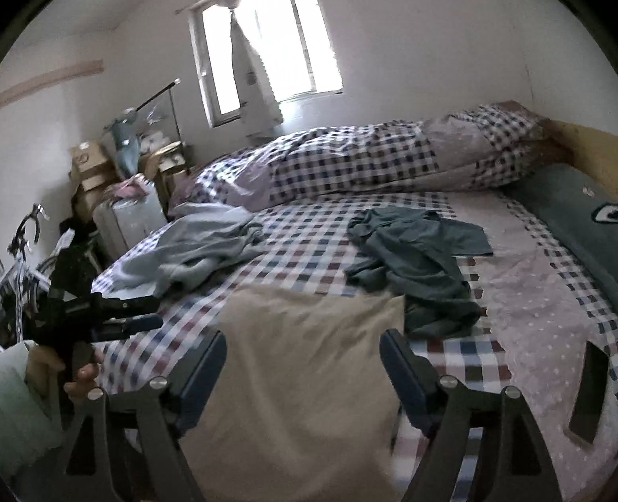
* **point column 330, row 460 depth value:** 16 centimetres
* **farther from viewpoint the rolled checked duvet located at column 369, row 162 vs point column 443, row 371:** the rolled checked duvet located at column 369, row 162
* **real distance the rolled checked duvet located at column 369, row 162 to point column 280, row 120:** 70 centimetres
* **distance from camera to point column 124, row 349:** 35 centimetres
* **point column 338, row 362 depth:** 26 centimetres
